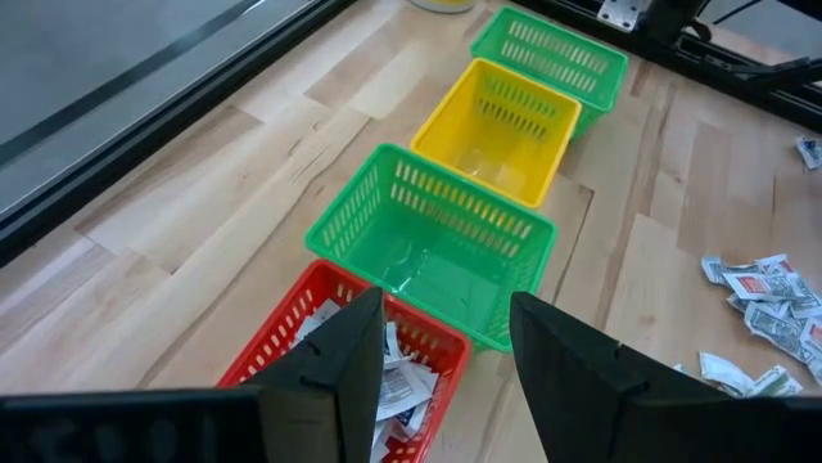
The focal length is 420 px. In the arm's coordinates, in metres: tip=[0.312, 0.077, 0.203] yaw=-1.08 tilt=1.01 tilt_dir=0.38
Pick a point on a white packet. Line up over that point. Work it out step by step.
White packet: pixel (721, 372)
Spot straight below the gripper: (385, 439)
Error right in the image ~ 0.264 m
Error up in the image ~ 0.059 m
Image right, in the arm's axes = (cos(yaw), sin(yaw)) = (cos(-1.08), sin(-1.08)) = (0.471, -0.882)
Image up, in the arm's axes = (-sin(yaw), cos(yaw)) = (0.882, 0.471)
Move = error right * image right + error up * image up = 0.264 * (0.471, -0.882) + 0.059 * (0.882, 0.471) = (0.176, -0.205) m
Goal = tip + move = (0.312, 0.077) + (0.176, -0.205) = (0.488, -0.128) m
Distance to move = sqrt(0.176**2 + (-0.205)**2) = 0.270 m
Lined up before moving (within 0.02 m)? 0.270 >= 0.02, so no
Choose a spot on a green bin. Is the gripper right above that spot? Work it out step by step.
Green bin: pixel (432, 237)
Spot straight below the gripper: (385, 439)
Error right in the image ~ 0.036 m
Error up in the image ~ 0.162 m
Image right, in the arm's axes = (cos(yaw), sin(yaw)) = (cos(-1.08), sin(-1.08)) = (0.471, -0.882)
Image up, in the arm's axes = (-sin(yaw), cos(yaw)) = (0.882, 0.471)
Move = error right * image right + error up * image up = 0.036 * (0.471, -0.882) + 0.162 * (0.882, 0.471) = (0.160, 0.045) m
Goal = tip + move = (0.312, 0.077) + (0.160, 0.045) = (0.472, 0.122) m
Distance to move = sqrt(0.160**2 + 0.045**2) = 0.166 m
Lined up (within 0.02 m)? 0.166 >= 0.02, so no
